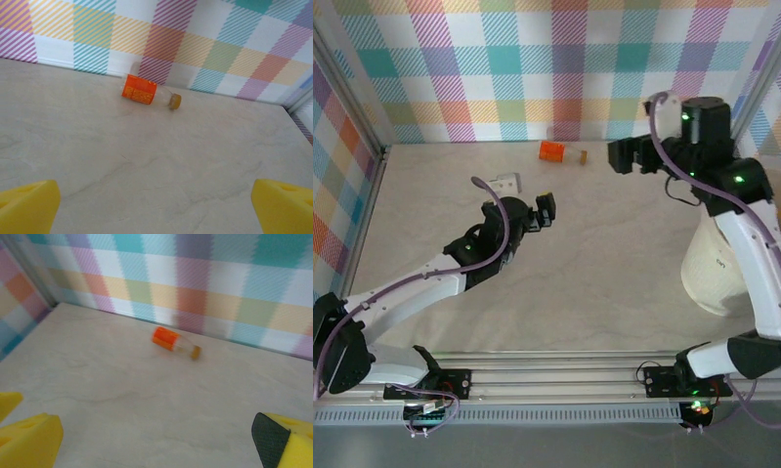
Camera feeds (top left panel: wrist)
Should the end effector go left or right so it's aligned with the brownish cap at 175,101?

Right.

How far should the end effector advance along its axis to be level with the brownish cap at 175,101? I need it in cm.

39.3 cm.

